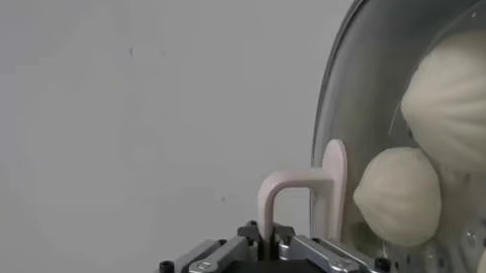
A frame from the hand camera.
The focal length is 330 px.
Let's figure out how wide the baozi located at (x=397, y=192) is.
2.4 in.
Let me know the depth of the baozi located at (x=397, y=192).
9.6 in.
